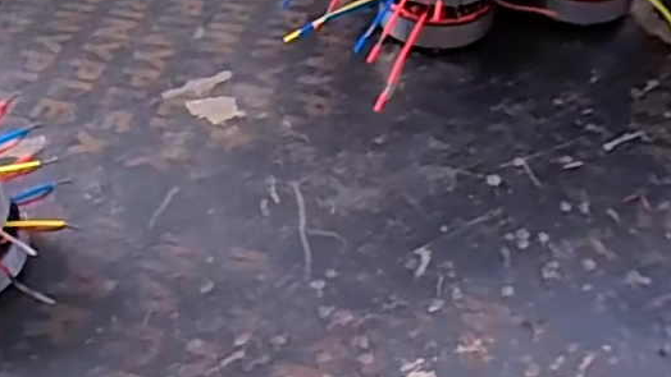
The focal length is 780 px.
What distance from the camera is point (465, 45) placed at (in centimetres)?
62.0

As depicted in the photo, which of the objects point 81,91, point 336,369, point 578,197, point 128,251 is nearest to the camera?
point 336,369

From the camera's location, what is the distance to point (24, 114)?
55.2 cm

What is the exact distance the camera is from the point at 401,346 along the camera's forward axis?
0.437 meters

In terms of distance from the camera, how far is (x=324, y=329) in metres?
0.440

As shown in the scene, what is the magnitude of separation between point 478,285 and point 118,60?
1.077 feet

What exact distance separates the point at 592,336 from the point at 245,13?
373 millimetres

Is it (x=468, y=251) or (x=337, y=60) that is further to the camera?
(x=337, y=60)

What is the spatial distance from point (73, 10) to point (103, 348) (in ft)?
1.160

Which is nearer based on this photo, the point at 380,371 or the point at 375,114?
the point at 380,371

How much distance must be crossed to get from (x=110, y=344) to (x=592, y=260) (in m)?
0.283

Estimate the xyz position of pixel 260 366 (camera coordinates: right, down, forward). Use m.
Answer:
(-0.041, 0.095, 0.423)

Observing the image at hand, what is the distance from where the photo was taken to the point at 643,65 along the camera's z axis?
0.615 m

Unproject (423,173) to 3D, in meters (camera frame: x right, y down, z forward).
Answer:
(0.056, -0.011, 0.529)

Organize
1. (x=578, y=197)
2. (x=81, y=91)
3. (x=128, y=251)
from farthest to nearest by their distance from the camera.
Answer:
(x=81, y=91), (x=578, y=197), (x=128, y=251)

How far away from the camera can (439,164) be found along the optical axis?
1.758 feet

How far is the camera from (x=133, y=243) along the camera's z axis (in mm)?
473

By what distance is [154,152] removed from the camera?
53.1 centimetres

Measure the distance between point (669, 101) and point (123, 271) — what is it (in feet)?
1.309

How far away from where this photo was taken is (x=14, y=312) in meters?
0.432

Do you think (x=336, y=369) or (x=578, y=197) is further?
(x=578, y=197)

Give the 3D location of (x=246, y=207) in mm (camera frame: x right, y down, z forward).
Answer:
(-58, 12, 501)

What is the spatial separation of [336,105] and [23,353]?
0.278m
